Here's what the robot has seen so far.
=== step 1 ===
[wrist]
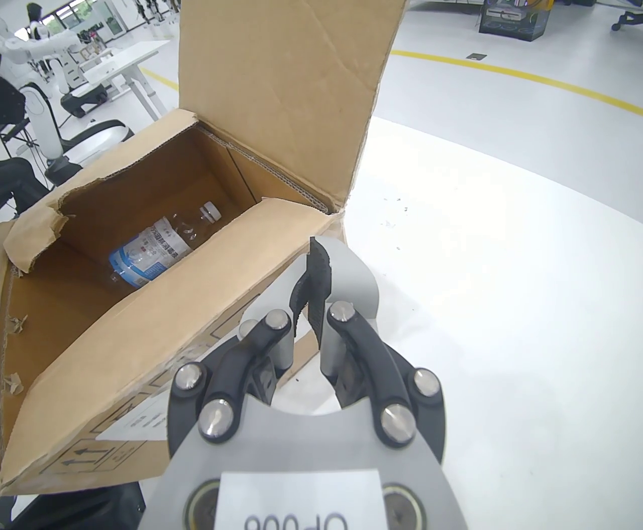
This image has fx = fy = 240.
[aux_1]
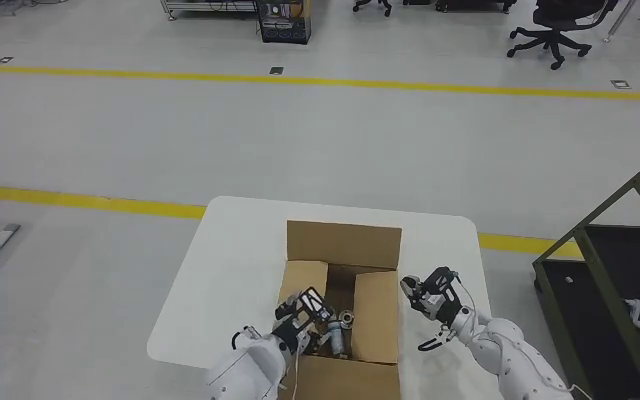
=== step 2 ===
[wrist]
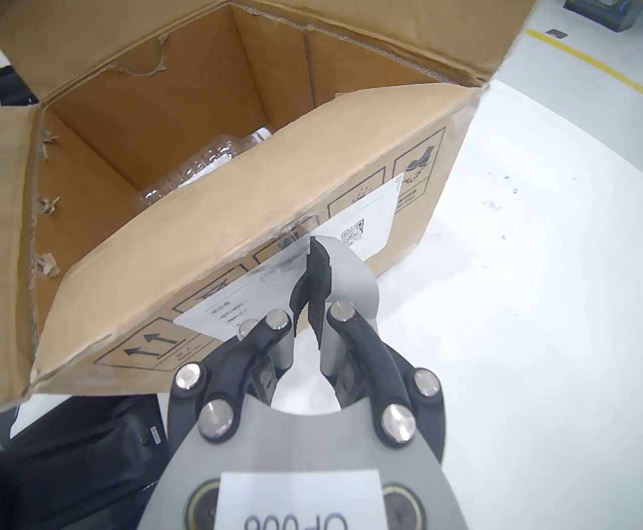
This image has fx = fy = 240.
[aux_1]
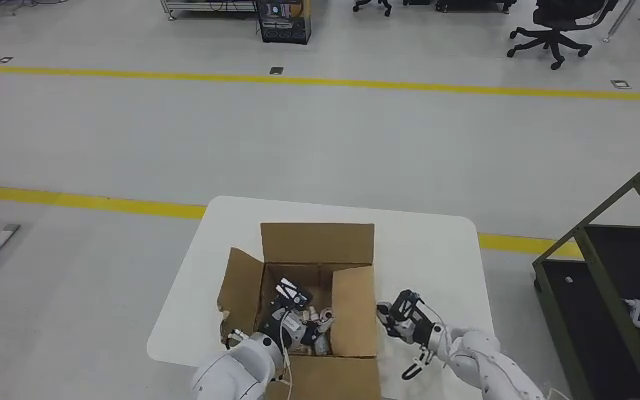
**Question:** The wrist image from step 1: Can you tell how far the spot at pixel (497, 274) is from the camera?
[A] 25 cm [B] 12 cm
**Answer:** A

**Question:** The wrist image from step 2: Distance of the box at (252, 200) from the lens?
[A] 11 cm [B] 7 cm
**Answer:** A

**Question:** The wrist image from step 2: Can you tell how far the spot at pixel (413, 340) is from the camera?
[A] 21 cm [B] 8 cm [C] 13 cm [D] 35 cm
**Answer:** A

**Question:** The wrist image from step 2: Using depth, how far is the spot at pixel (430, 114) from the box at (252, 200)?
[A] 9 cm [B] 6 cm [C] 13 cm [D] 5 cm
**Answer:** A

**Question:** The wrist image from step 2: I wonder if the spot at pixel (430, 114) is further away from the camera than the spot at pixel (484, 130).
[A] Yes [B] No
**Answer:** B

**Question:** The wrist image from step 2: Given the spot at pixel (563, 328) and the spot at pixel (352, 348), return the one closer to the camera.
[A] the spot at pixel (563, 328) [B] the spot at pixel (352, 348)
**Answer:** B

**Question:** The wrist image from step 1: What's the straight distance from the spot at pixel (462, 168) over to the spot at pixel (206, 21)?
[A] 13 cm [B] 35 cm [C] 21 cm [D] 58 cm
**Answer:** B

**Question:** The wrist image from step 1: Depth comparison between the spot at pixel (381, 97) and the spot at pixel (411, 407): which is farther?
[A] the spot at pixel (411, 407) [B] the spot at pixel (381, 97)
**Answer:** B

